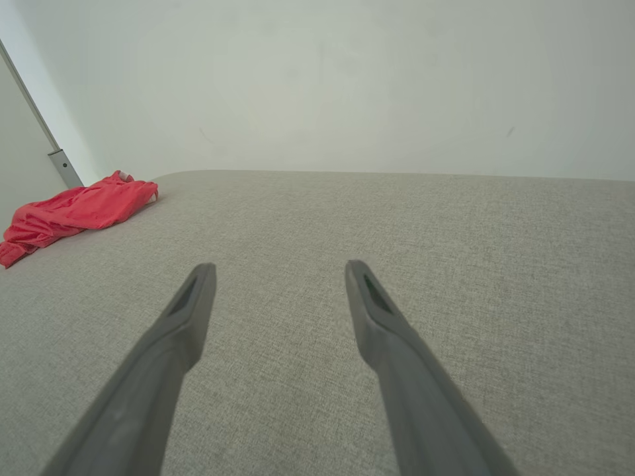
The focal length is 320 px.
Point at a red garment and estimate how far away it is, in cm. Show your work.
Pixel: (93, 207)
Edges: (4, 240), (152, 181)
Apparent size = √((152 − 4)² + (240 − 181)²) = 159 px
Actual size ≈ 20.4 cm
Depth = focal length × actual size ÷ apparent size = 320 × 20.4 ÷ 159 = 41.1 cm
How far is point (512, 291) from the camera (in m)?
0.18
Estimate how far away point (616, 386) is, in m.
0.13
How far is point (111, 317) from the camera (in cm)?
24.8
